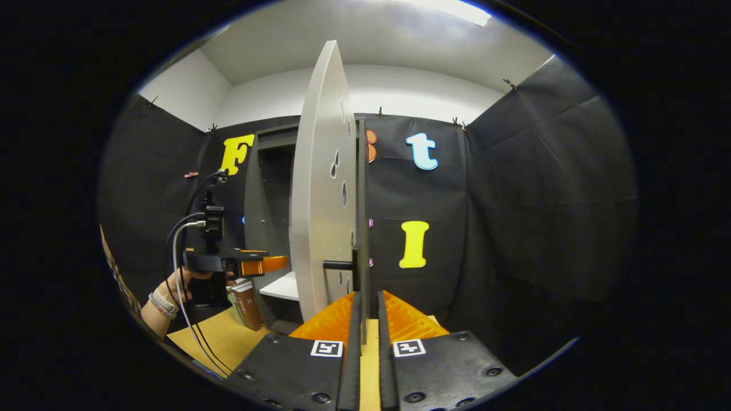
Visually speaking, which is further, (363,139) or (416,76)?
(416,76)

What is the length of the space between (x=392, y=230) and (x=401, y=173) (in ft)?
1.220

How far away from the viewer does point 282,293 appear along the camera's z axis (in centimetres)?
50.3

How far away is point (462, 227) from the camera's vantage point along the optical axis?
3.410ft

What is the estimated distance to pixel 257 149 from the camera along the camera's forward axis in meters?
0.535

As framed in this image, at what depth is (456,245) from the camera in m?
1.035

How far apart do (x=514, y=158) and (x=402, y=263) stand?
891mm

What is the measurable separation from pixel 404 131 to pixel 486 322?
1399mm

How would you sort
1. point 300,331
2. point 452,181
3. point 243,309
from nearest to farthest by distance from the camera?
1. point 300,331
2. point 243,309
3. point 452,181

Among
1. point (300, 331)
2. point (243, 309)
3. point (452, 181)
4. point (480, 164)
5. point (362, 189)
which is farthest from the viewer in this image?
point (452, 181)

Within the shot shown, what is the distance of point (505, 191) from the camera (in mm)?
720

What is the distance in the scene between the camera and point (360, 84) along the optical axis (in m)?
1.225

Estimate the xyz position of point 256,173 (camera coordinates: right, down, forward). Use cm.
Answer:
(-38.3, -14.5, 54.4)

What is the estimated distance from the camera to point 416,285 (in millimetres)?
1018

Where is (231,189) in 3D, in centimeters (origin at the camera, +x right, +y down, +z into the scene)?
(-86.7, -15.0, 93.1)

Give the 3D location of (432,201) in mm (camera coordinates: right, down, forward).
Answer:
(388, -54, 1033)

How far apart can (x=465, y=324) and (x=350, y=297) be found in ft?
4.062

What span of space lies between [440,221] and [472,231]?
0.228 metres

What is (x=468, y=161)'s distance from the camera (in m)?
1.048

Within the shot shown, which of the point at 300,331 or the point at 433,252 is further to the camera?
the point at 433,252

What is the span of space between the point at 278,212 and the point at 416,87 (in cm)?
158.9

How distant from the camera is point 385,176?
1.018 metres

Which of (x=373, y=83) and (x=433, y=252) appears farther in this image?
(x=373, y=83)
